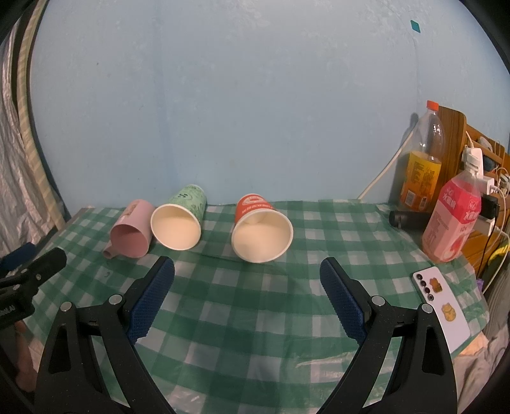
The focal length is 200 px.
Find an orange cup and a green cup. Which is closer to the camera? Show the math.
Orange cup: at (260, 231), depth ≈ 30.2 cm
Green cup: at (180, 221), depth ≈ 35.0 cm
Comparison: 30.2 < 35.0
Answer: orange cup
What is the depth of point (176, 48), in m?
0.27
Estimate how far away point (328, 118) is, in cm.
32.8
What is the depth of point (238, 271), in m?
0.28
